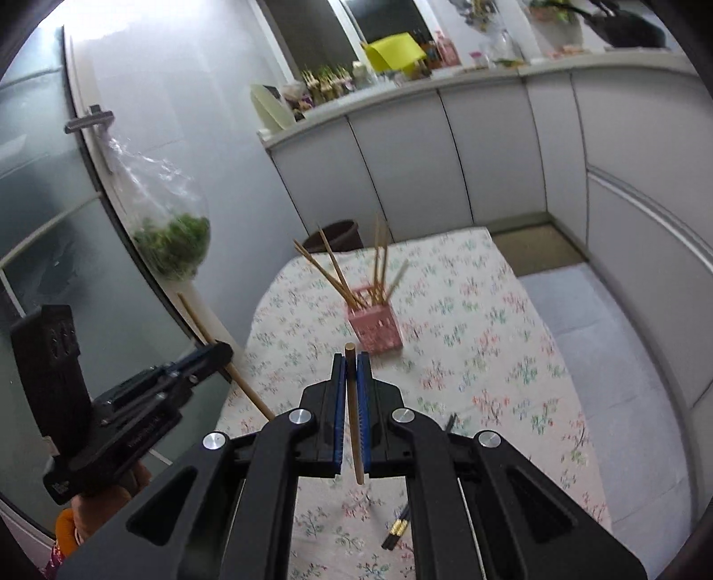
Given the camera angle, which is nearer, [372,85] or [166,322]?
[166,322]

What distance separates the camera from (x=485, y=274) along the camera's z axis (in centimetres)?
54.1

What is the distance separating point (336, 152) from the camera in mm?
1109

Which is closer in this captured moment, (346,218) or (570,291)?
(570,291)

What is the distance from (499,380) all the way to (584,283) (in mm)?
778

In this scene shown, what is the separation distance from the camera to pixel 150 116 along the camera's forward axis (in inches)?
20.29

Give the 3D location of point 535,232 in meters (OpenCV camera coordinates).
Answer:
(0.871, -0.284, 1.118)

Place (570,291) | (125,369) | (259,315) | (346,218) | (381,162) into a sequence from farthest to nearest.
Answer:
(346,218), (381,162), (570,291), (259,315), (125,369)

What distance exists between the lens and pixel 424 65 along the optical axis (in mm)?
1115

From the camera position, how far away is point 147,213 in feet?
1.246

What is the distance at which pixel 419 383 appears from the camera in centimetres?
40.1

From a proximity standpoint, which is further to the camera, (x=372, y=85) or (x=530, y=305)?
(x=372, y=85)

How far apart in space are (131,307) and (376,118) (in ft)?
3.572

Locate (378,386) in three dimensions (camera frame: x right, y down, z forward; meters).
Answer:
(0.008, 0.035, 0.097)

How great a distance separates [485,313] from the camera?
0.460 meters

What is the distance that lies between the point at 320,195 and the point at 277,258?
1.269ft

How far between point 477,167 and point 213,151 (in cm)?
106.7

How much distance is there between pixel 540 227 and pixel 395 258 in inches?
37.57

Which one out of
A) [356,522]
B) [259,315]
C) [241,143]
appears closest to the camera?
[356,522]

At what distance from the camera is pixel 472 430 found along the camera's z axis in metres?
0.302

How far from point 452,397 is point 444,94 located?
111.2cm

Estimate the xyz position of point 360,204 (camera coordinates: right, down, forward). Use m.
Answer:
(0.017, -0.397, 1.247)

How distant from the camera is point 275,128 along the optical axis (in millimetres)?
1127
